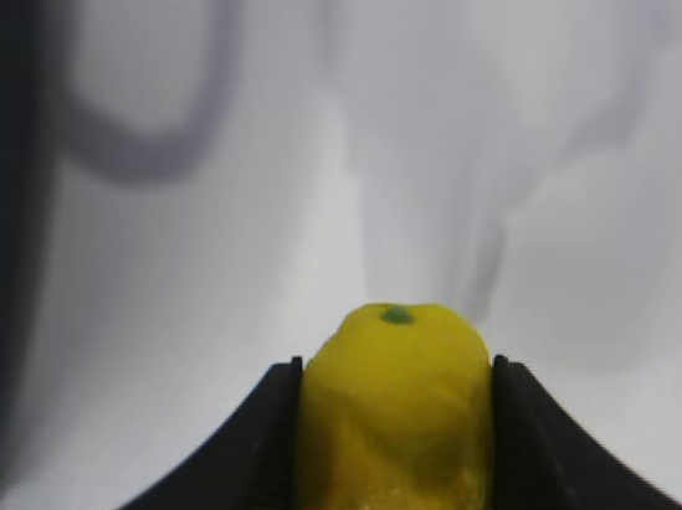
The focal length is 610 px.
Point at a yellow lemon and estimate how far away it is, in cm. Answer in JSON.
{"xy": [393, 449], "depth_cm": 10.1}
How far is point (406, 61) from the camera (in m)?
0.173
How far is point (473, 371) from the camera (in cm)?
11.2
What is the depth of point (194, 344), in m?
0.208
